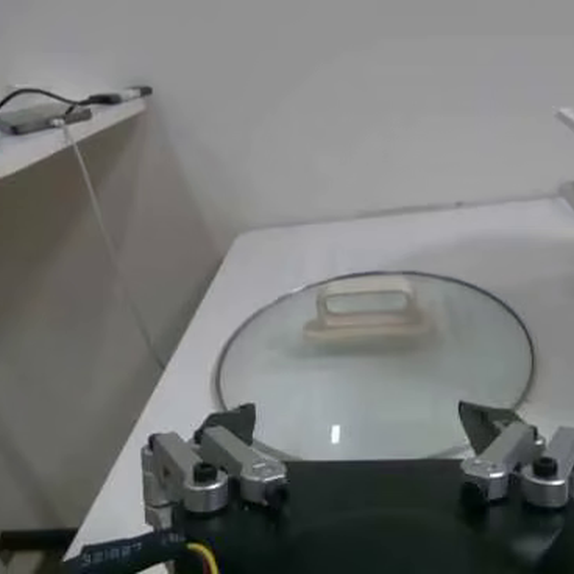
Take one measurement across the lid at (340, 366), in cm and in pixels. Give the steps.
Real size ≈ 27.7 cm
Endpoints: (217, 366), (532, 366)
Size in the image = 532 − 217 = 315 px
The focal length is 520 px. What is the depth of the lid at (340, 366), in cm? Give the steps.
Depth = focal length × real size ÷ size in the image = 520 × 27.7 ÷ 315 = 45.7 cm
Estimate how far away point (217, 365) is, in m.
0.477
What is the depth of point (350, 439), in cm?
38.2
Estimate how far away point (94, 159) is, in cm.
76.7
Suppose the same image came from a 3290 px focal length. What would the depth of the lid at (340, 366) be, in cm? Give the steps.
Depth = focal length × real size ÷ size in the image = 3290 × 27.7 ÷ 315 = 289.3 cm
